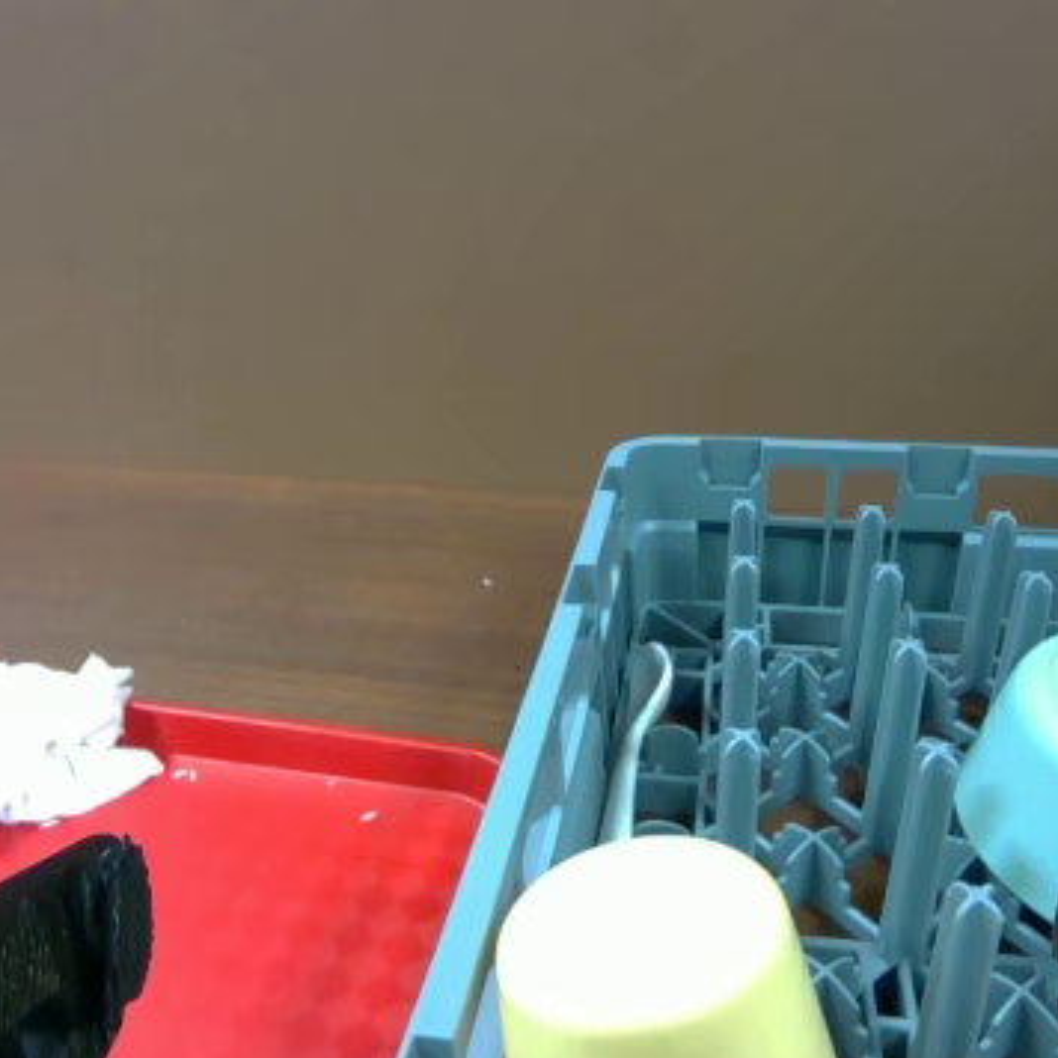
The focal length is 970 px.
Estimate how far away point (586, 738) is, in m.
0.315
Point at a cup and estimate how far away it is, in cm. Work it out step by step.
Position in the image: (652, 964)
Edge pixels: (497, 952), (800, 952)
Apparent size = 800 − 497 = 303 px
Real size ≈ 5.6 cm
Distance from the camera = focal length × real size ÷ apparent size = 970 × 5.6 ÷ 303 = 17.9 cm
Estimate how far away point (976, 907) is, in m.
0.211
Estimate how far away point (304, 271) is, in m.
0.623
